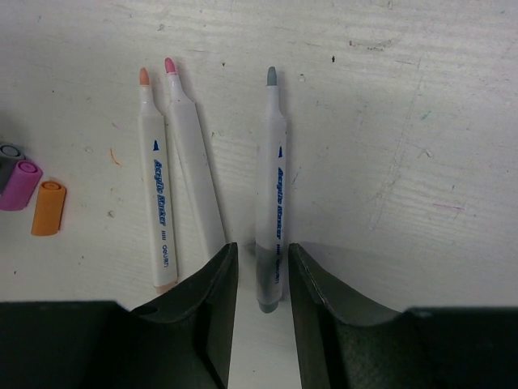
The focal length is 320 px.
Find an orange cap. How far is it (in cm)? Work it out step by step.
Pixel: (48, 208)
Edge pixels: (44, 235), (54, 180)
Size in pixels = √((54 - 44)² + (235 - 180)²) = 56 px
Real size ≈ 3.2 cm
Depth = focal length × real size / size in pixels = 320 × 3.2 / 56 = 18.3 cm
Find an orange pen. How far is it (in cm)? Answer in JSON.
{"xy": [155, 186], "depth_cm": 15.1}
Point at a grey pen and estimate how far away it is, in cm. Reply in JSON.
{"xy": [273, 178], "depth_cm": 14.4}
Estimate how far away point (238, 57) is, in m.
0.13
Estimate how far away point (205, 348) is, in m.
0.07
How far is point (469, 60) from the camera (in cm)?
11.5
